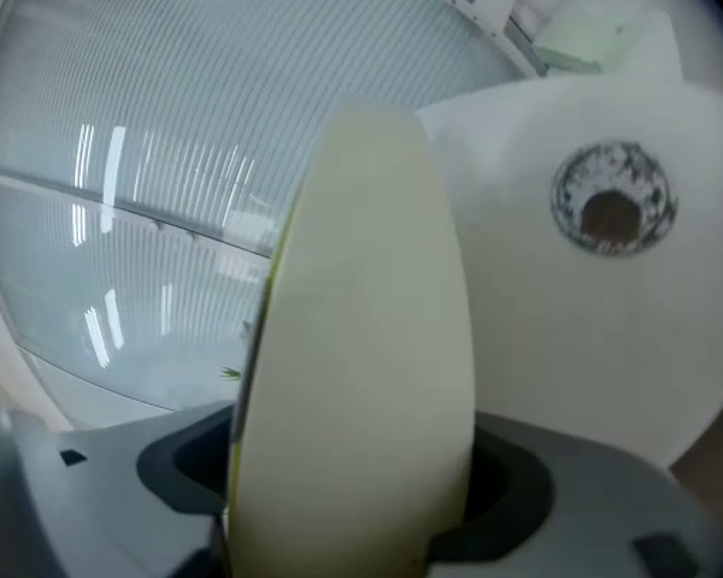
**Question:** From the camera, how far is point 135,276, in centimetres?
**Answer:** ~46.4 centimetres

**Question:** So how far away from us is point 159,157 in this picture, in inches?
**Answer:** ~13.5 inches

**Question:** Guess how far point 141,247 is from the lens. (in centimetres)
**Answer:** ~43.2 centimetres

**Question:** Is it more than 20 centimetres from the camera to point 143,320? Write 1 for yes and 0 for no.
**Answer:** 1

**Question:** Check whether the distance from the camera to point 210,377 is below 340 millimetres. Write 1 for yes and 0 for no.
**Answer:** 0

